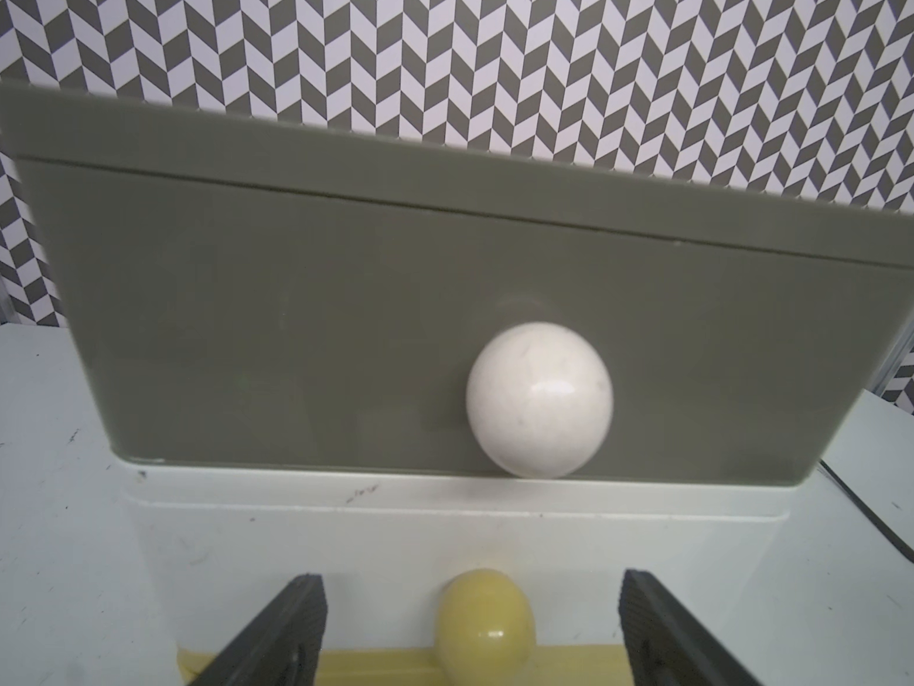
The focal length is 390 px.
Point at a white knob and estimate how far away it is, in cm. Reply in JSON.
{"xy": [539, 384], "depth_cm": 7.7}
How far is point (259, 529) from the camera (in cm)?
10.4
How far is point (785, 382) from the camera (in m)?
0.104
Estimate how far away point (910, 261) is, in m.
0.093
